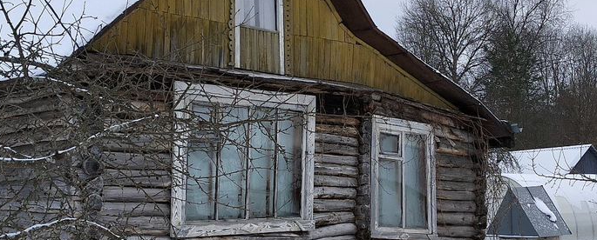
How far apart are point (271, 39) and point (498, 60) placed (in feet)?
100

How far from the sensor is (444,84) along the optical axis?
503 inches

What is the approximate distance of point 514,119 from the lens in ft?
129

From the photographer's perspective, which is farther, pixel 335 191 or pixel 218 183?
pixel 335 191

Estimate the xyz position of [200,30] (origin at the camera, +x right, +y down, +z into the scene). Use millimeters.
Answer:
(-1233, -1131, 9971)

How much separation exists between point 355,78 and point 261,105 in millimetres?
2301

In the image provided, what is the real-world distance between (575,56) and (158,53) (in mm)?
42030

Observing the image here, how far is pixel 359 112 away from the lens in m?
11.4

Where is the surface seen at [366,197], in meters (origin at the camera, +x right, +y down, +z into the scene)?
(0.96, 1.11, 11.23)

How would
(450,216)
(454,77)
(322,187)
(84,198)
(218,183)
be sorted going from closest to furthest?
1. (84,198)
2. (218,183)
3. (322,187)
4. (450,216)
5. (454,77)

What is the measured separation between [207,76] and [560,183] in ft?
62.8

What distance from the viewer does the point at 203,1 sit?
10056mm

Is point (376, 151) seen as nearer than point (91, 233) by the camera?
No

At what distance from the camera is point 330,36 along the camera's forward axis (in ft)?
37.9

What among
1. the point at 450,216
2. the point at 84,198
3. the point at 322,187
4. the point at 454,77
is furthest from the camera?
the point at 454,77

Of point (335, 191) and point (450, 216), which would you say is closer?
point (335, 191)

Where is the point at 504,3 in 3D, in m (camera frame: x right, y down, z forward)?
(11.42, -6.51, 43.87)

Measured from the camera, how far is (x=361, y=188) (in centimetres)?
1124

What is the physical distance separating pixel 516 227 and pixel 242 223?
40.7 feet

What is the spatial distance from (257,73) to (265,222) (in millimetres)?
1913

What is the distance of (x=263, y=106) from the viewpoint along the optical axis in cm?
1010

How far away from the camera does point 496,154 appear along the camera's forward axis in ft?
51.1

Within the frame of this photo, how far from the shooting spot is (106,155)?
862 centimetres
